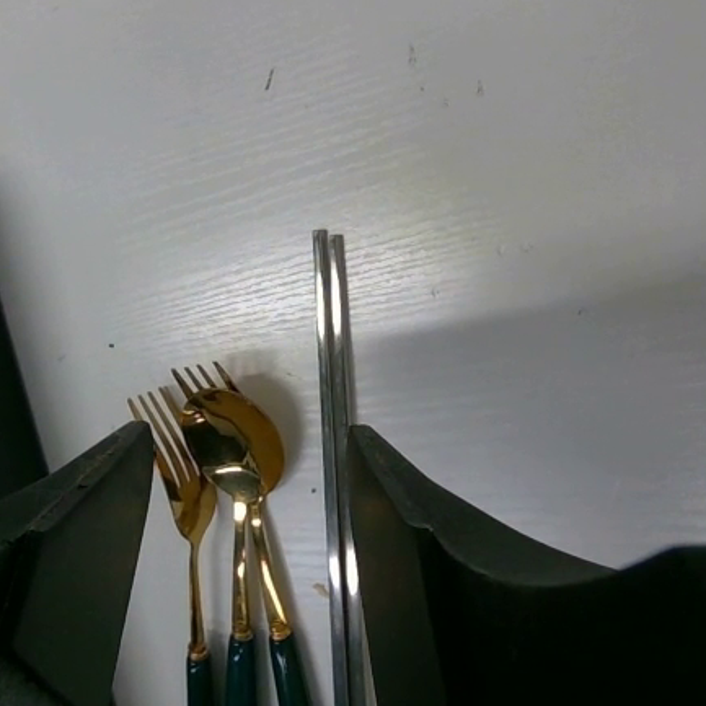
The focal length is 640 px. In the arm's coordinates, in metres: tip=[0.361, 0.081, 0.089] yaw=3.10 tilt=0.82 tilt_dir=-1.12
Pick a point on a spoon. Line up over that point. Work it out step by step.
Spoon: at (233, 441)
Where the gripper would land: (355, 378)
Error right in the image ~ -0.033 m
Error up in the image ~ -0.019 m
Image right, in the arm's axes = (cos(yaw), sin(yaw)) = (cos(3.10), sin(3.10)) = (-0.999, 0.042)
Image up, in the arm's axes = (-sin(yaw), cos(yaw)) = (-0.042, -0.999)
Move = error right * image right + error up * image up = -0.033 * (-0.999, 0.042) + (-0.019) * (-0.042, -0.999) = (0.034, 0.018) m
Target = tip + move = (0.361, 0.081) + (0.034, 0.018) = (0.395, 0.099) m
Distance to move = sqrt(0.034**2 + 0.018**2) = 0.038 m
Lined up before moving (within 0.02 m)? 0.038 >= 0.02, so no
